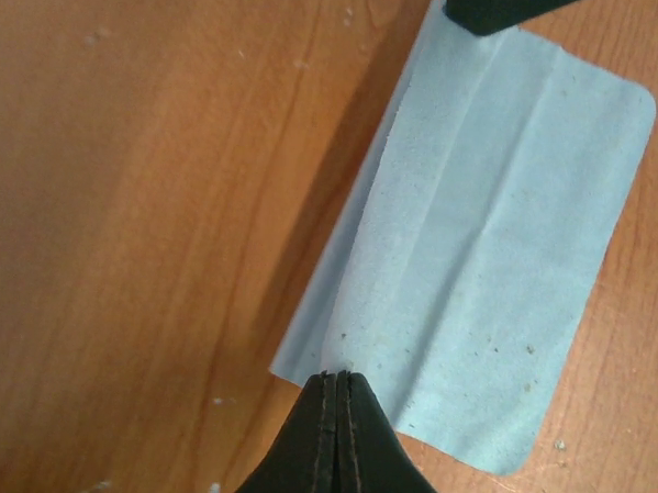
How much distance separates the camera from the point at (413, 68) (meters)? A rough figure will do.
0.14 m.
Is the point at (287, 430) more remote from the camera than the point at (523, 278)?
No.
The point at (413, 68) is how far from the point at (67, 89) (meters)? A rough figure will do.
0.11 m.
Guess how far the point at (67, 89) is from the lens. Measure in meters. A rough figure will do.
0.13 m.
Would you say the point at (176, 289) lies more than 0.081 m from where the camera is?
Yes.
